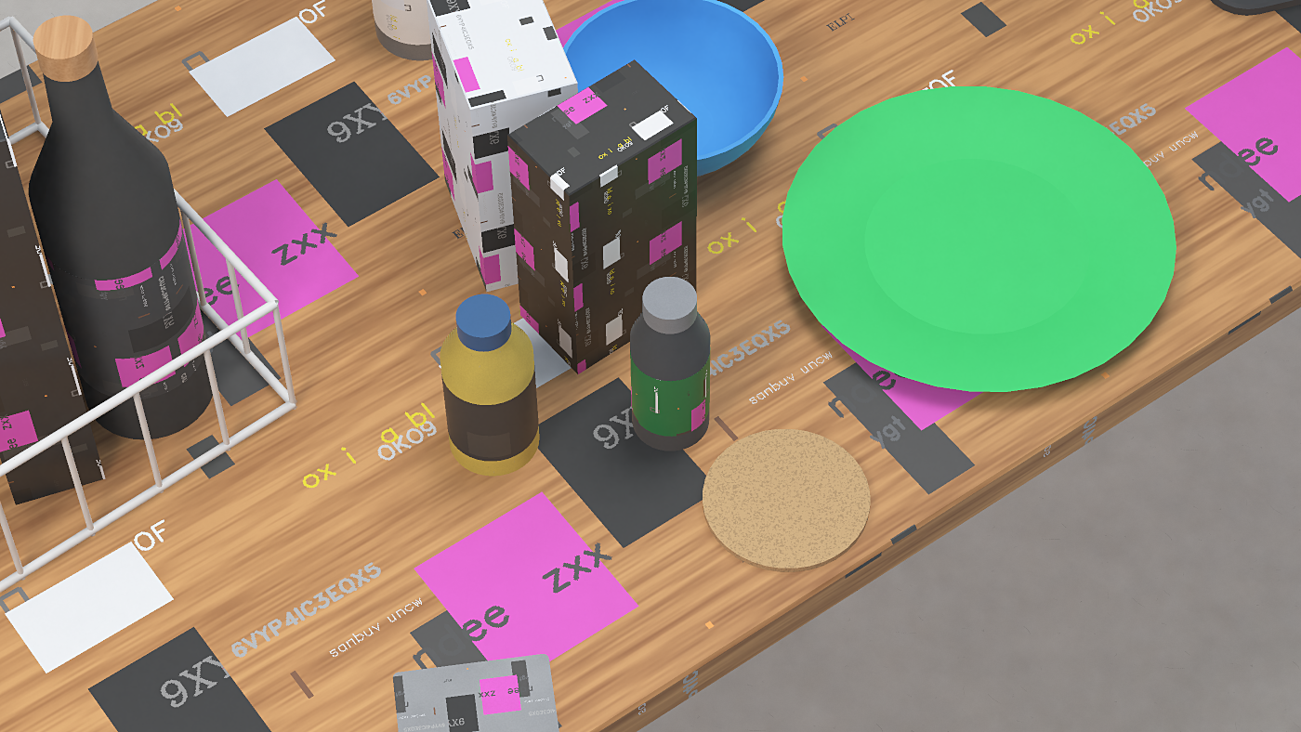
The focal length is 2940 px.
Looking through the camera, the plate @ (979, 239) is about 1.78 m away.
Relative to the camera, the box @ (602, 210) sits at a depth of 1.63 m.
The bowl @ (690, 65) lies at a distance from the plate @ (979, 239) of about 0.22 m.
The depth at the bowl @ (690, 65) is 1.86 m.
The coaster @ (786, 500) is at a depth of 1.67 m.
The camera sees the surface at (837, 568) at a depth of 1.65 m.
The camera sees the surface at (223, 443) at a depth of 1.70 m.
